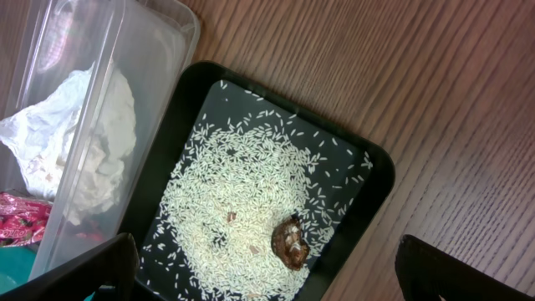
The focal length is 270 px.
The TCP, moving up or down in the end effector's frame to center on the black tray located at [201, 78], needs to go 0.029m up.
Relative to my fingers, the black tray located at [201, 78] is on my left.
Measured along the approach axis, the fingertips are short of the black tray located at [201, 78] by 0.174m.
